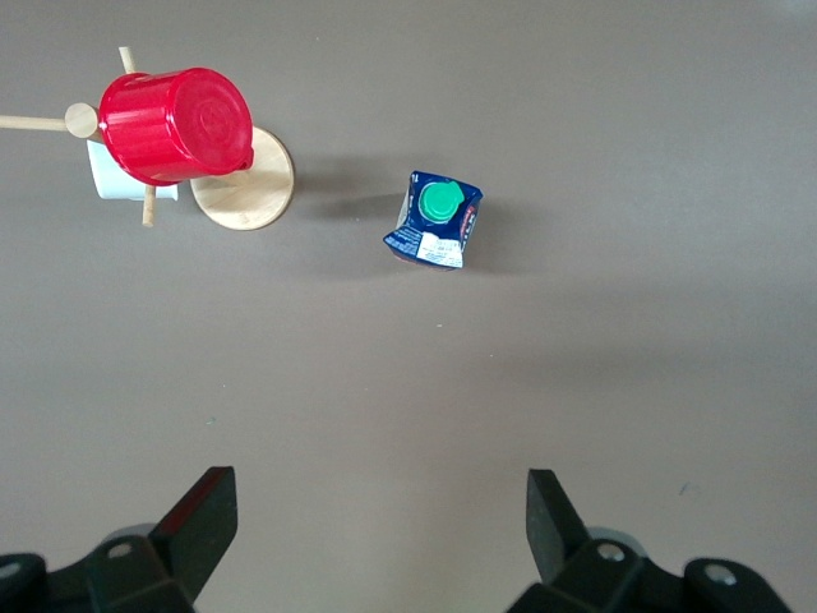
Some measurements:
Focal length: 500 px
Q1. Looking at the image, how far left or right of the fingertips is the green cap seen at [441, 198]? Measure in inches.
A1. right: 1.3 inches

Q2. Compute the up-down displacement of the green cap seen at [441, 198] from the gripper's pointing axis in the gripper's frame. Measure in inches.
A2. up: 5.2 inches

Q3. Robot, how far forward along the gripper's axis is the green cap seen at [441, 198] from your fingertips? Measure in inches.
A3. roughly 10.0 inches

